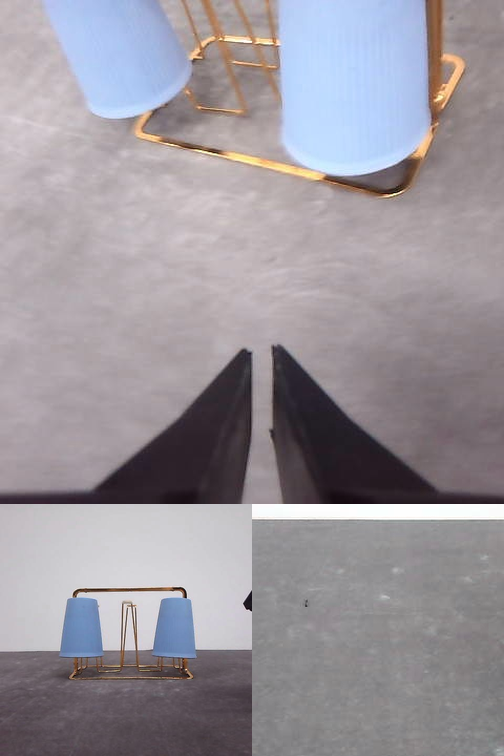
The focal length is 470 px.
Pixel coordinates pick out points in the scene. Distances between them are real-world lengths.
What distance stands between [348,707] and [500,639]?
0.157 m

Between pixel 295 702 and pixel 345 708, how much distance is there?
0.036 metres

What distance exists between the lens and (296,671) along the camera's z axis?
0.361m

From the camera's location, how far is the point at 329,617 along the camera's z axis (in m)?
0.437

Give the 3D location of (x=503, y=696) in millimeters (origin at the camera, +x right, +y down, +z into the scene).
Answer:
(91, 47, 331)

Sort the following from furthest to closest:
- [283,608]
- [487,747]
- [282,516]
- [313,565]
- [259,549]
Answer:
[282,516]
[259,549]
[313,565]
[283,608]
[487,747]

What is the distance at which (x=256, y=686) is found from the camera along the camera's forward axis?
1.130 ft

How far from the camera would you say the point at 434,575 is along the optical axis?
0.524 m

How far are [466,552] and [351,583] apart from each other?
0.555 ft

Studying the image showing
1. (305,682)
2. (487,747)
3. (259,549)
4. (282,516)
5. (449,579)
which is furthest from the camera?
(282,516)

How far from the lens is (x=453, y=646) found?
1.285 ft

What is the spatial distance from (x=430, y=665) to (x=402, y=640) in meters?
0.045

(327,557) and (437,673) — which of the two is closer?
(437,673)

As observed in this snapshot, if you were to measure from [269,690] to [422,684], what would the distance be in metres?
0.111

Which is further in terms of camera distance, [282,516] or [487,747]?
[282,516]

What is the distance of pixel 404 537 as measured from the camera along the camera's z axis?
637 millimetres

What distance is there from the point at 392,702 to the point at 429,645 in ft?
0.281

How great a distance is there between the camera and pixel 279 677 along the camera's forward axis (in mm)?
354

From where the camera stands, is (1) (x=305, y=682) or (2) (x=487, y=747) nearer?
(2) (x=487, y=747)

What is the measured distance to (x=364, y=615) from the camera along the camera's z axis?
441mm

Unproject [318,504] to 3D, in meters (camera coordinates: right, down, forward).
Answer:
(-0.085, -0.180, 0.696)

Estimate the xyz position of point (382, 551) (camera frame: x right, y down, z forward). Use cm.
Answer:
(0.5, -9.7, 59.2)

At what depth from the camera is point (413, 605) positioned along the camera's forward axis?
460 mm
